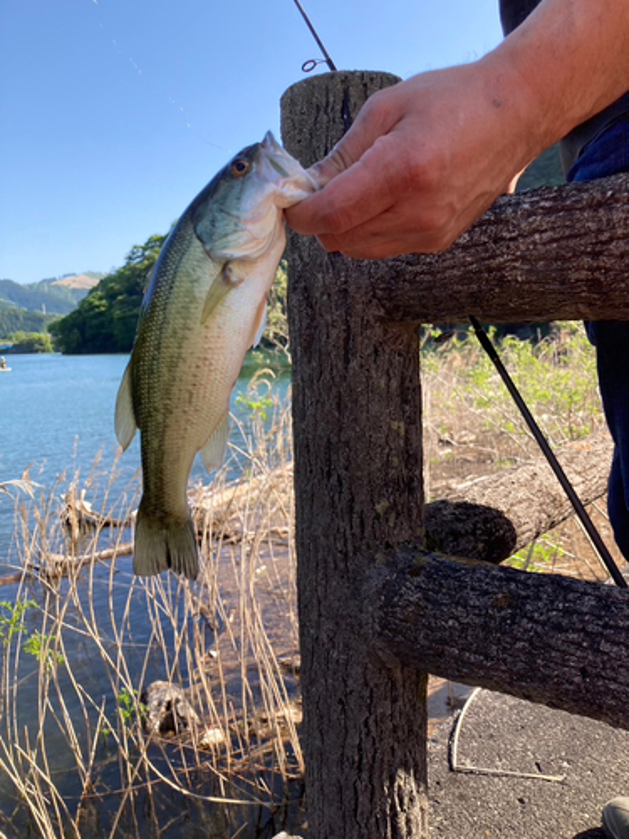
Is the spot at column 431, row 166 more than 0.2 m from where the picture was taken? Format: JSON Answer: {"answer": true}
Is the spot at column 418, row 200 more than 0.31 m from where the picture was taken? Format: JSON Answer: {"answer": true}
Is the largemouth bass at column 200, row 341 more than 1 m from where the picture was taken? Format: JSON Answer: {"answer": false}
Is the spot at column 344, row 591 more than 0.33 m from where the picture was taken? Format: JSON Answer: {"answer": true}
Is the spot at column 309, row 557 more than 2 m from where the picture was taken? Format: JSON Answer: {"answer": false}
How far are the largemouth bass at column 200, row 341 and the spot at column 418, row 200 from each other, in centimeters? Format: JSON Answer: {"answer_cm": 16.2}
